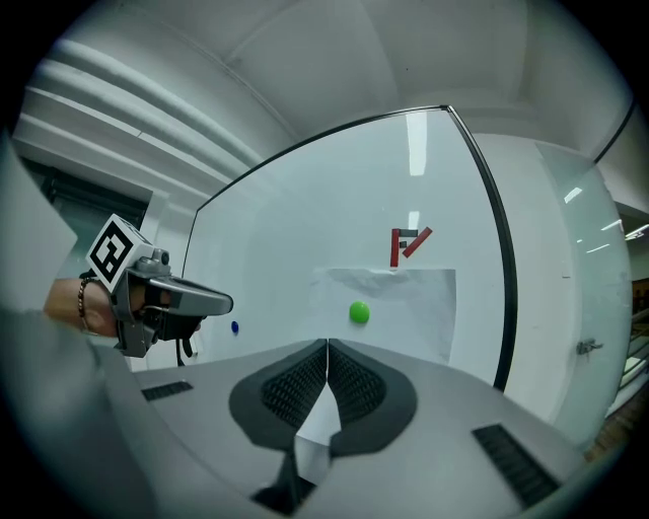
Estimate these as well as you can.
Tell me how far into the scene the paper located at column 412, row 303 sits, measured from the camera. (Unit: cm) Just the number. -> 18.7
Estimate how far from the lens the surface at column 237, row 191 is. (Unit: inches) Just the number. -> 19.8
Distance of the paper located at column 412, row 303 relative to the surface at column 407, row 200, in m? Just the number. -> 0.158
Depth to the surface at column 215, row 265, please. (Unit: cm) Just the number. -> 46.3
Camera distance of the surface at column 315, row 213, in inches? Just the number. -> 11.6
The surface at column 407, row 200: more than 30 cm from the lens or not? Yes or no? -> No
